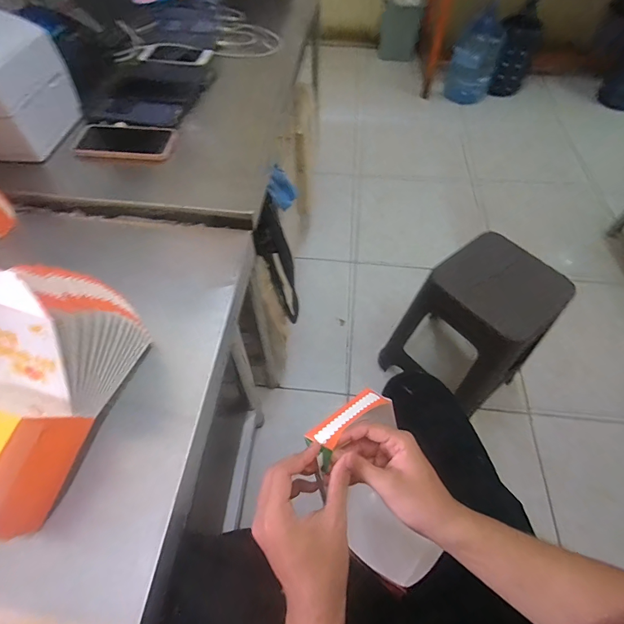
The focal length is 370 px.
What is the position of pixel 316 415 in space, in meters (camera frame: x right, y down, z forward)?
(0.016, 0.341, 1.208)

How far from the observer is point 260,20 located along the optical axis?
1.30 metres

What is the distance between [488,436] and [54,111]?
4.634 feet

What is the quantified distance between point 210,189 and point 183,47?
49.6 cm

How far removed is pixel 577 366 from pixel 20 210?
158.6 centimetres

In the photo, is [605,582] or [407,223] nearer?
[605,582]

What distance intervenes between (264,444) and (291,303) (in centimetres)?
48.9

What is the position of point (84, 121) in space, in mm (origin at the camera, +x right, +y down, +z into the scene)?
(-429, -359, 692)

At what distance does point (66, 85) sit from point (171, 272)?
0.43m

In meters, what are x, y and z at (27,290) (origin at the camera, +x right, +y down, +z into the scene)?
(-0.238, -0.018, 0.308)

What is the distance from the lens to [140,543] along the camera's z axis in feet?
1.41

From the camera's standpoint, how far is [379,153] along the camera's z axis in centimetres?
194.9

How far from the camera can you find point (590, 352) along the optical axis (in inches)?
49.92

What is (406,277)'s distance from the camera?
5.069 ft

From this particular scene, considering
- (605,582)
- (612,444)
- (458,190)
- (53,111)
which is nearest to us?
(605,582)

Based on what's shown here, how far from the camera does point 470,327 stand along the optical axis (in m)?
0.91

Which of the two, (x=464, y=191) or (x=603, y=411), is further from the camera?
(x=464, y=191)

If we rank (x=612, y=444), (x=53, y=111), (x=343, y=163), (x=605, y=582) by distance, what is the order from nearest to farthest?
(x=605, y=582) < (x=53, y=111) < (x=612, y=444) < (x=343, y=163)

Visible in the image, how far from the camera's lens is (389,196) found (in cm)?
181.6

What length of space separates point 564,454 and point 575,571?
38.52 inches

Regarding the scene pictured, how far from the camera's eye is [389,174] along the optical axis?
196.1 centimetres

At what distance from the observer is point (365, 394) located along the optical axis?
449 mm

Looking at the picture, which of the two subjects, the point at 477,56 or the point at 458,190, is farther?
the point at 477,56
